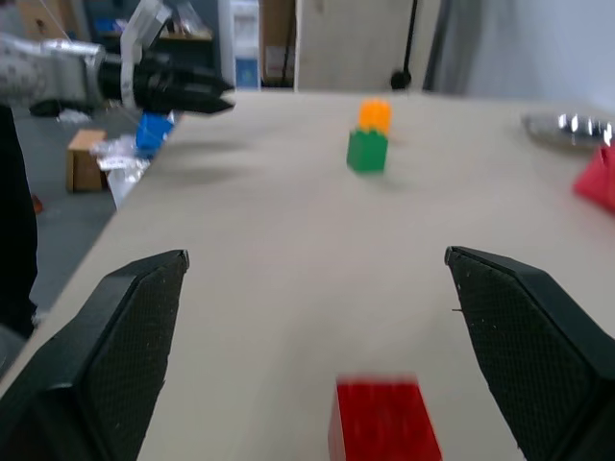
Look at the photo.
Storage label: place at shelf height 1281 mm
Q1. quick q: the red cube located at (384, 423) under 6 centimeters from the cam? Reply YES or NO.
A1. NO

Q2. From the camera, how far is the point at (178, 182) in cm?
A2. 36.9 centimeters

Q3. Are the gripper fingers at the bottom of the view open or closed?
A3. Open

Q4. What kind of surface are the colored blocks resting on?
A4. A pale tabletop

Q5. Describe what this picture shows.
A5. A gripper's two dark fingers reach over a pale table with a red block close by, green and orange blocks farther back, and another robot arm at the upper left.

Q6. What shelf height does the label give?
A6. The label gives a shelf height of 1281 mm.

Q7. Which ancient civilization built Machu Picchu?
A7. Machu Picchu was built by the Inca.

